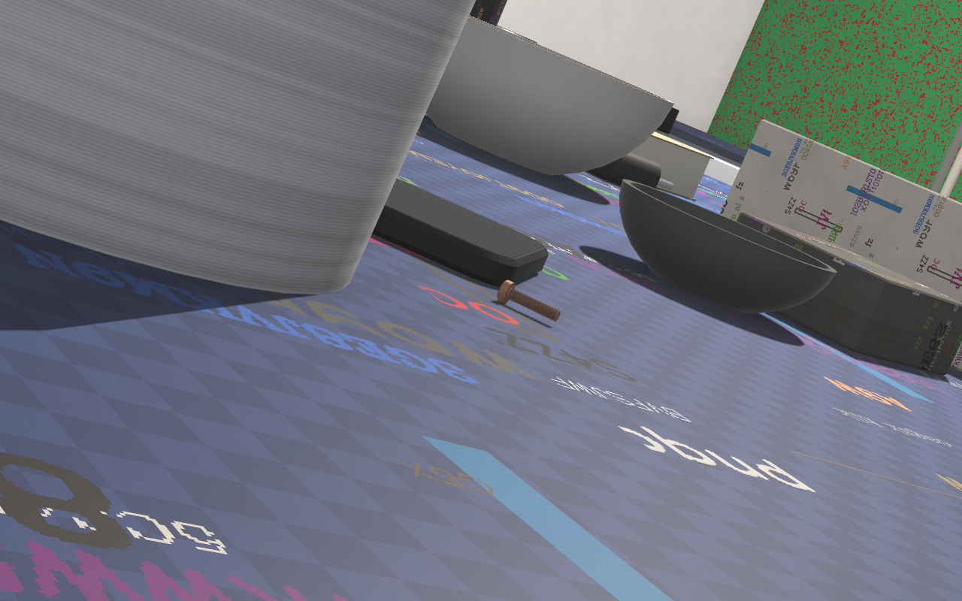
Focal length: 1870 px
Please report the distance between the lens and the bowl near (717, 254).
Around 651 mm.

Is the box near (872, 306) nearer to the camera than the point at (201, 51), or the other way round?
Closer: the point at (201, 51)

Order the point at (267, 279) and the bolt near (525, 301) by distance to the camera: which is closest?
The point at (267, 279) is the nearer one.

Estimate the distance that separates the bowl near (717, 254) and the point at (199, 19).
Around 354 mm, point to point.

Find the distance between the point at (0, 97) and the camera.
Around 317 mm.

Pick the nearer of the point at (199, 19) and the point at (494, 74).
Pretty sure it's the point at (199, 19).

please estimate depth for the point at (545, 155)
The point at (545, 155) sits about 919 mm away.

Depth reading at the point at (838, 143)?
Approximately 3683 mm.

